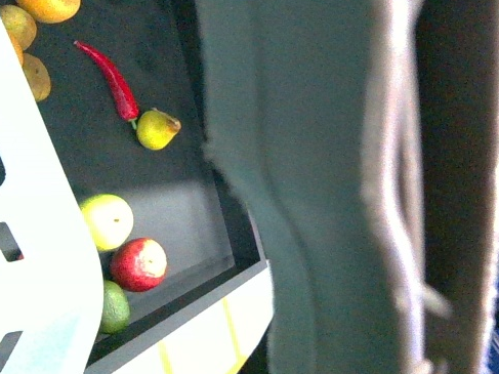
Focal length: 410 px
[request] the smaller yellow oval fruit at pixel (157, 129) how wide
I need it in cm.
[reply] 6.6 centimeters
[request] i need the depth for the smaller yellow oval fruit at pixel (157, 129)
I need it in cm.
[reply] 72.1 centimeters
